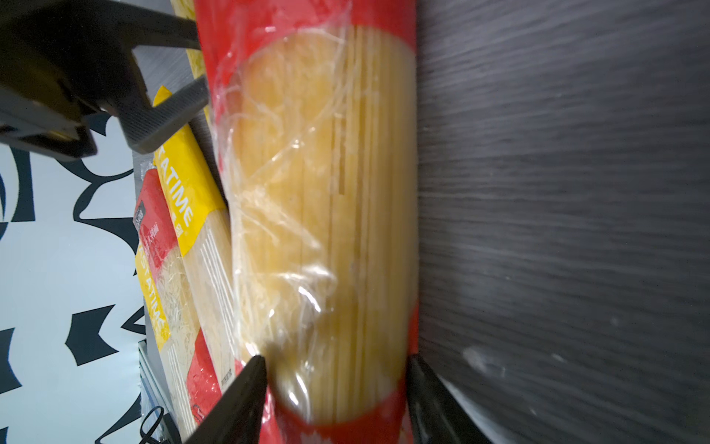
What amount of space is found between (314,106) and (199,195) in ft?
0.546

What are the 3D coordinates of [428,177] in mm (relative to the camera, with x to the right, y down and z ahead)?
(33, -17, 95)

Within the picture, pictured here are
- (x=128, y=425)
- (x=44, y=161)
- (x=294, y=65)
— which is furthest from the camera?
(x=128, y=425)

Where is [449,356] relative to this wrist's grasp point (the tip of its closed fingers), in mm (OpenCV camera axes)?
(43, -4, 0)

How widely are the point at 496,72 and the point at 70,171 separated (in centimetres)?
63.7

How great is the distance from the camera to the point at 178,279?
241mm

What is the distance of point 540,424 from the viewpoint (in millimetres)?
77

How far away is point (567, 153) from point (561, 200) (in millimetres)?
12

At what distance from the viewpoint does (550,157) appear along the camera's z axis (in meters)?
0.071

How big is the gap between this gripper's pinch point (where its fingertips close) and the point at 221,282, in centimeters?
11.7

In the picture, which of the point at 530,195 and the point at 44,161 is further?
the point at 44,161

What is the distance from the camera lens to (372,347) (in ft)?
0.255

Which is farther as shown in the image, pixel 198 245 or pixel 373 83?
pixel 198 245

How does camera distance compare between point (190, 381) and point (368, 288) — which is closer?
point (368, 288)

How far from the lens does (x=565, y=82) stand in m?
0.068

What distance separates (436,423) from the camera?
63 mm

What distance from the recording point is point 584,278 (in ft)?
0.224

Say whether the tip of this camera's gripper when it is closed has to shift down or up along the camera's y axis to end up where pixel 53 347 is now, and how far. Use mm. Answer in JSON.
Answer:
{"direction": "down", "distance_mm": 158}

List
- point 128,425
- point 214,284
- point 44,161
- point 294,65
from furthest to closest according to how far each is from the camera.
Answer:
1. point 128,425
2. point 44,161
3. point 214,284
4. point 294,65

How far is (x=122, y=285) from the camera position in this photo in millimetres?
512

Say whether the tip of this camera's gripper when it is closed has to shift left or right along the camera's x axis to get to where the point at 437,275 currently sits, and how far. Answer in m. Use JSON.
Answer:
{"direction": "right", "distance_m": 0.038}

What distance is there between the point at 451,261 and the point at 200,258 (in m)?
0.183

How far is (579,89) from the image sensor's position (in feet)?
0.216

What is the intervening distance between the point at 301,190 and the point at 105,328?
660mm

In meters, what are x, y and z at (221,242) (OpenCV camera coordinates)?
(-0.085, 0.012, 0.180)

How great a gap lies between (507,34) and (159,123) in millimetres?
149

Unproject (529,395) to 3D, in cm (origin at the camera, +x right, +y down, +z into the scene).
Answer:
(6.0, 5.1, 7.9)
